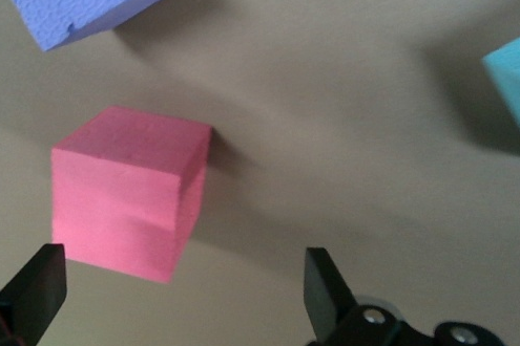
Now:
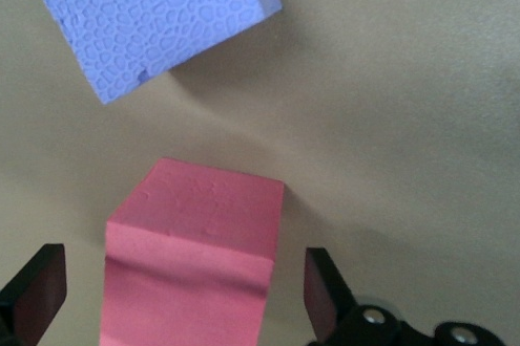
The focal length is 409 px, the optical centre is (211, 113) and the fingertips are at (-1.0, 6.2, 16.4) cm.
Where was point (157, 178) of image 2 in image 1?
[102, 120]
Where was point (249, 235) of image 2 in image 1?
[166, 160]
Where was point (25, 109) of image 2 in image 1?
out of view
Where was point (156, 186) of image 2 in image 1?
[99, 125]
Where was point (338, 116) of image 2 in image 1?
[254, 69]
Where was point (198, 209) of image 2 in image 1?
[130, 141]
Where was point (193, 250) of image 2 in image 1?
[119, 169]
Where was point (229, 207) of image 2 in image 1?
[157, 140]
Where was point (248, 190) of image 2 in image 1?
[178, 130]
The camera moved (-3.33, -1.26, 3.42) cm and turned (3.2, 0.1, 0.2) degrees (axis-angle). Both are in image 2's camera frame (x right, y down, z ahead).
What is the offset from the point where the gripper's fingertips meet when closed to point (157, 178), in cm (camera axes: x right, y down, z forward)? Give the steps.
In image 1: (102, 120)
Lens distortion: small
Without the rotation = (102, 120) rotated by (-3.2, -0.1, -0.2) degrees = (101, 143)
Disparity in x = 101 - 157 = -56 px
Pixels from centre = 101 - 211 = -110 px
Depth = (focal length · move right - pixels from centre · move ahead) / disparity = (409 · (-3.33) - (-110) · 3.42) / (-56) = (-1361.97 - (-376.2)) / (-56) = -985.77 / (-56) = 17.6 cm
Right of the camera = (x - centre x) · depth / focal length = (157 - 211) · 17.6 / 409 = -2.3 cm
Down from the camera = (y - centre y) · depth / focal length = (178 - 113) · 17.6 / 409 = 2.8 cm
Offset = (right, down, depth) - fingertips = (-2.3, 2.8, 17.6) - (-1.0, 6.2, 16.4) = (-1.3, -3.4, 1.2) cm
Between the fingers? no
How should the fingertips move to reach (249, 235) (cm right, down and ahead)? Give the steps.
In image 1: (166, 160)
Lens distortion: small
Without the rotation = (166, 160) rotated by (-3.2, -0.1, -0.2) degrees = (165, 183)
Disparity in x = 165 - 249 = -84 px
Pixels from centre = 165 - 211 = -46 px
Depth = (focal length · move right - pixels from centre · move ahead) / disparity = (409 · (-3.33) - (-46) · 3.42) / (-84) = (-1361.97 - (-157.32)) / (-84) = -1204.65 / (-84) = 14.3 cm
Right of the camera = (x - centre x) · depth / focal length = (249 - 211) · 14.3 / 409 = 1.3 cm
Down from the camera = (y - centre y) · depth / focal length = (235 - 113) · 14.3 / 409 = 4.3 cm
Offset = (right, down, depth) - fingertips = (1.3, 4.3, 14.3) - (-1.0, 6.2, 16.4) = (2.3, -1.9, -2.1) cm
Between the fingers? no
